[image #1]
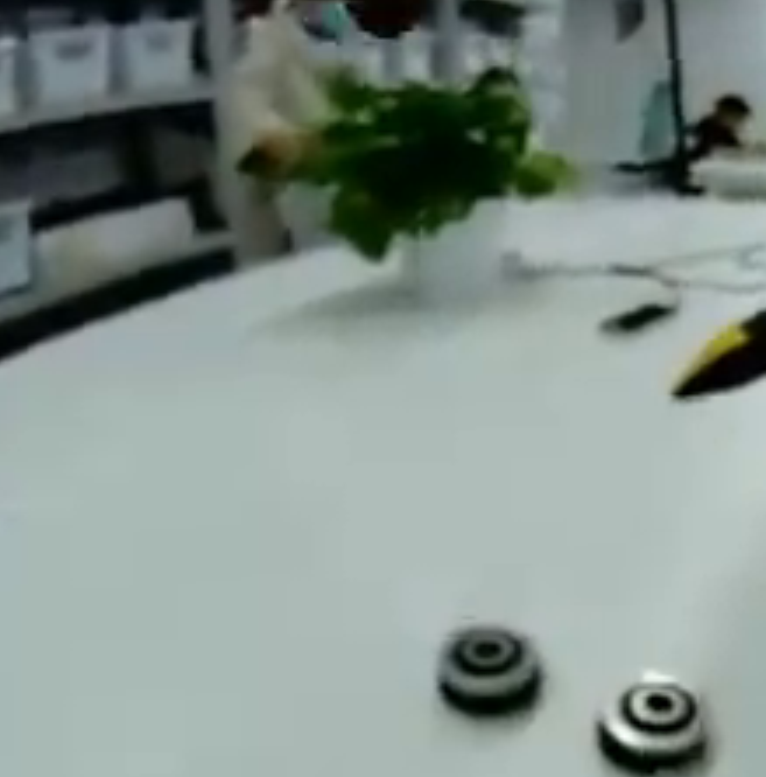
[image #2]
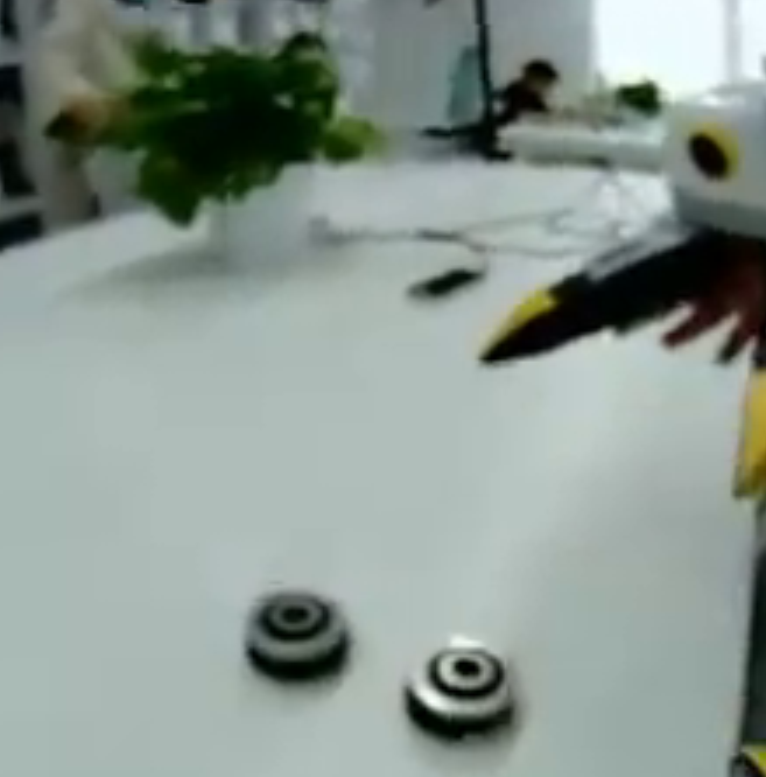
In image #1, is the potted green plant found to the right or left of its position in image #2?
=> Right
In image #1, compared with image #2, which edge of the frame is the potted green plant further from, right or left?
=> Left
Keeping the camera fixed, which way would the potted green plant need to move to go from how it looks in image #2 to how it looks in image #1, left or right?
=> Right
